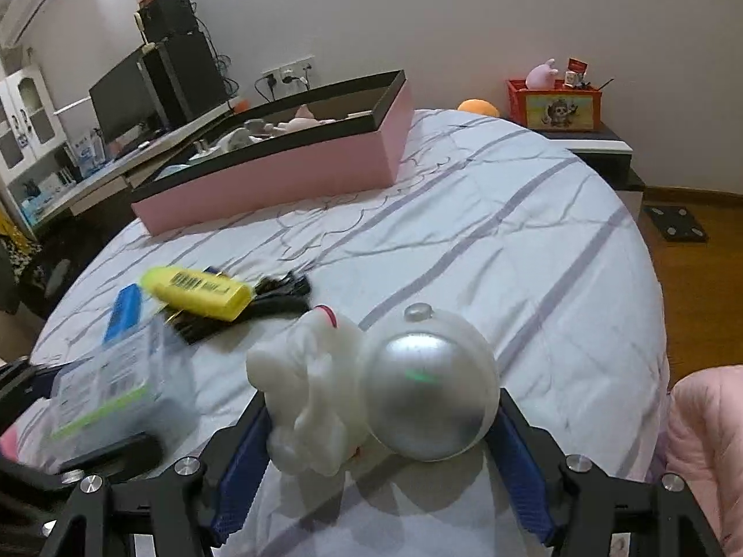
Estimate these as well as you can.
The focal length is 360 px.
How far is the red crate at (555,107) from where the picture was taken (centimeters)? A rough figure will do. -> 96 cm.
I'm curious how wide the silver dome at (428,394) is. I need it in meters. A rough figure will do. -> 0.04 m.
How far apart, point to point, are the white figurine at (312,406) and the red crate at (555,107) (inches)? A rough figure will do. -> 50 in.
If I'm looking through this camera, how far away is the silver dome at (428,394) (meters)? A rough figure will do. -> 0.09 m.
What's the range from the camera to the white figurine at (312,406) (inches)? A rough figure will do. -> 4 in.
